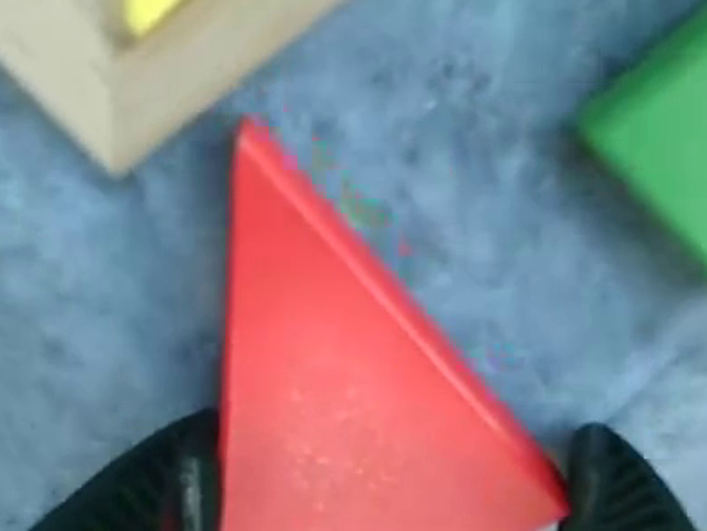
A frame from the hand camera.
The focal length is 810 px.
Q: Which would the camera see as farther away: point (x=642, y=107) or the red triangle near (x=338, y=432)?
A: The red triangle near (x=338, y=432).
